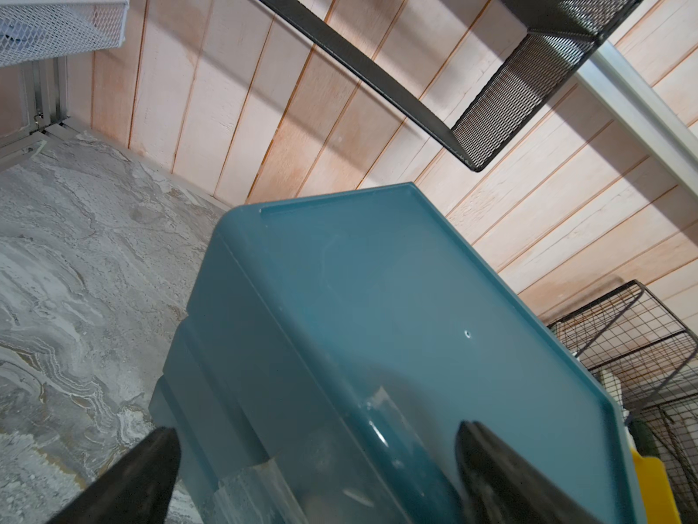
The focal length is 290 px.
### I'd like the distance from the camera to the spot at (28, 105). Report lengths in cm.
roughly 34.2 cm

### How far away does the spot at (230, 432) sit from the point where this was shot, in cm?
roughly 14.1 cm

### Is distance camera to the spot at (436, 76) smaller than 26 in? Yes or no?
yes

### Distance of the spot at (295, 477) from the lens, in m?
roughly 0.115 m

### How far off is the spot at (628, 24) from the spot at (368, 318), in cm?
roughly 43.2 cm

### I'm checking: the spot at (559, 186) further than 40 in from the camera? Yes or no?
no

